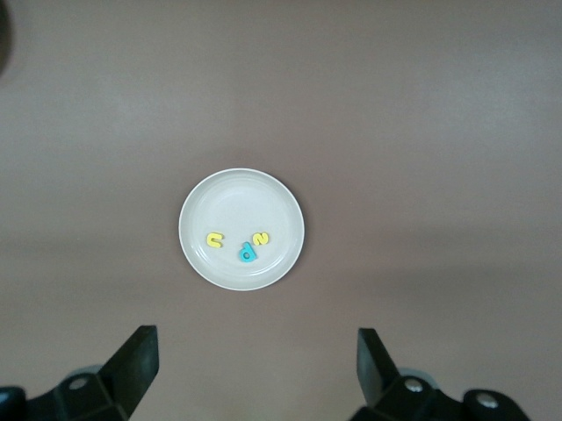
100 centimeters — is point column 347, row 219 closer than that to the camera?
Yes
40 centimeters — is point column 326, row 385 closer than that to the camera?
No
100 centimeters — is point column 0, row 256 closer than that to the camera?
Yes
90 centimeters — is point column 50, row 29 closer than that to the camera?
Yes
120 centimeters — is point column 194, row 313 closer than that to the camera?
Yes
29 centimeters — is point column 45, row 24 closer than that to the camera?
No
